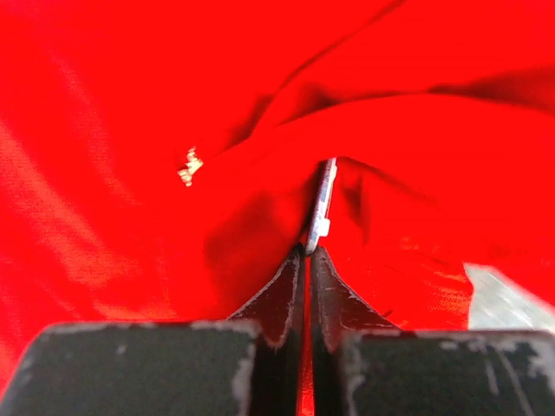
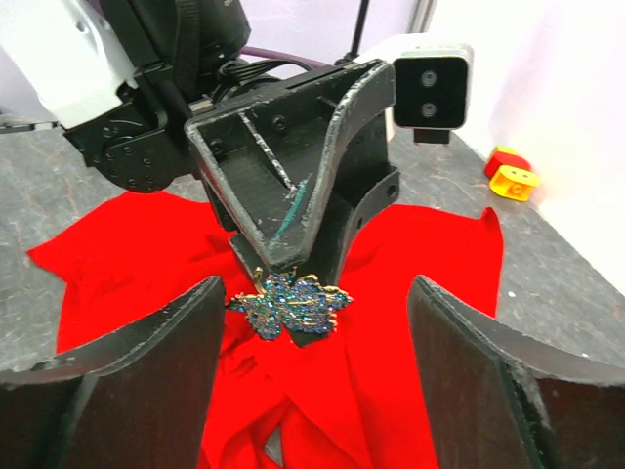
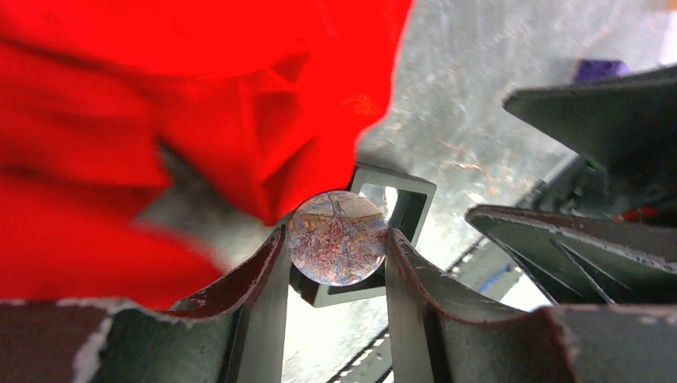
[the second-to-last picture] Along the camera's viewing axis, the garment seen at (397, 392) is 393 mm out.
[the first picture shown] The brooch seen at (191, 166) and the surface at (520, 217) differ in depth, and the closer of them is the surface at (520, 217).
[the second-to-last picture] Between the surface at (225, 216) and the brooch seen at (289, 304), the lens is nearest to the brooch seen at (289, 304).
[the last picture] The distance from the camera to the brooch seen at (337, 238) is 139 mm.
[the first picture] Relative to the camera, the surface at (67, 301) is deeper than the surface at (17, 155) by 35 mm.
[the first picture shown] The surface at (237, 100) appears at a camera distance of 143 mm.
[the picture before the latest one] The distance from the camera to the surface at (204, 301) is 121 mm.
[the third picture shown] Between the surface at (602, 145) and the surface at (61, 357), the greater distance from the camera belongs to the surface at (602, 145).
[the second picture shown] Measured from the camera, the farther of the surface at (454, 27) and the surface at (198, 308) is the surface at (454, 27).
